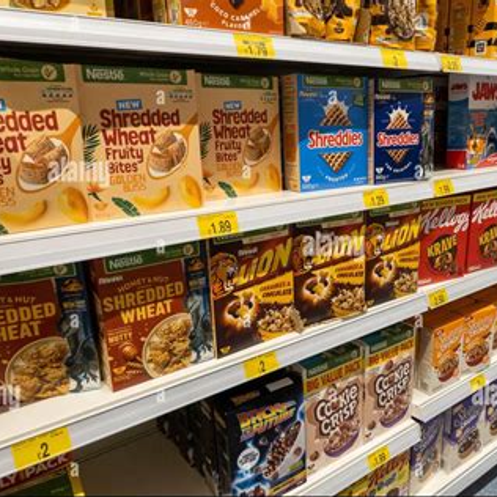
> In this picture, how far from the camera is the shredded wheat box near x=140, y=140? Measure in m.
1.35
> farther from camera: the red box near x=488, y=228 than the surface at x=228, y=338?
yes
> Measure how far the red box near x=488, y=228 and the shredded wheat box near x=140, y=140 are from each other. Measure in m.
1.18
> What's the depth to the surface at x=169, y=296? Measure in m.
1.45
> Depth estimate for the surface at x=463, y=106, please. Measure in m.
1.99
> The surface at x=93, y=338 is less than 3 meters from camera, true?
yes
